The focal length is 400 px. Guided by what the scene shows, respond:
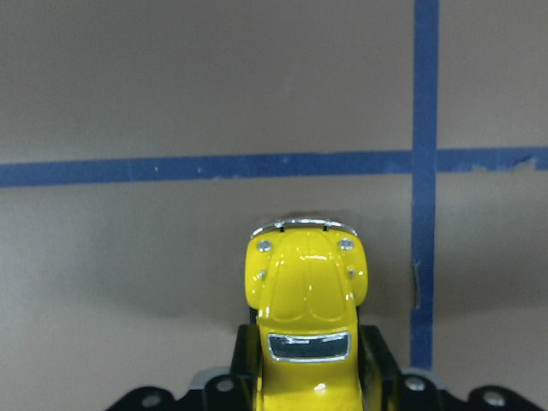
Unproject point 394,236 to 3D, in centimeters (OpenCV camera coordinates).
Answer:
(5.0, 1.3, 16.8)

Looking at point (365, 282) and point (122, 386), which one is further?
point (122, 386)

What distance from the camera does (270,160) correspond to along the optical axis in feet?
0.535

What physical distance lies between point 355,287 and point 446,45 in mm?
102

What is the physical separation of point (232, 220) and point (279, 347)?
0.180 ft

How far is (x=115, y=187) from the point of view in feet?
0.537

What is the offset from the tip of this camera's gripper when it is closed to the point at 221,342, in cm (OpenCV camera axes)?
(-3.6, 0.2, 1.3)

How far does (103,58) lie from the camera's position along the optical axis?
0.515ft

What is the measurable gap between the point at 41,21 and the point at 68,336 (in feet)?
0.427

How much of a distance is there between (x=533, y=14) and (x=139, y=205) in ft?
0.580

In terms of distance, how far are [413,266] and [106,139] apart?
138mm

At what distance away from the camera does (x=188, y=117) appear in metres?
0.161

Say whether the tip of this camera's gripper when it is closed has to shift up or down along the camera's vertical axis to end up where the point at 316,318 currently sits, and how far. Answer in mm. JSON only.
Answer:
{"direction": "up", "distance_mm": 18}

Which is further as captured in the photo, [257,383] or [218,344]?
[218,344]

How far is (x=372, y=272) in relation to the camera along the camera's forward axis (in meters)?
0.170

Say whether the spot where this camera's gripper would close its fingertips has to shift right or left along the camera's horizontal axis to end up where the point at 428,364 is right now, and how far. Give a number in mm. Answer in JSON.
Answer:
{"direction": "right", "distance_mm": 55}

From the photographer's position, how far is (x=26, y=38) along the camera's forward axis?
0.510ft

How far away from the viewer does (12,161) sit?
16.2 cm

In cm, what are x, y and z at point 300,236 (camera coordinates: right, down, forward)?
(0.9, 1.1, 15.0)

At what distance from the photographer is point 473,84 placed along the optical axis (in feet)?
0.527

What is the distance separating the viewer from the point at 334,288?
0.143m

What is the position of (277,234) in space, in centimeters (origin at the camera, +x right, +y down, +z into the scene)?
(0.1, 1.1, 15.5)

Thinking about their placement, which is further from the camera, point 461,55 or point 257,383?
point 461,55

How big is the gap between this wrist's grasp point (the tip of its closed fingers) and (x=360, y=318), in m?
0.029

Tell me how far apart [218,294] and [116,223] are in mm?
52
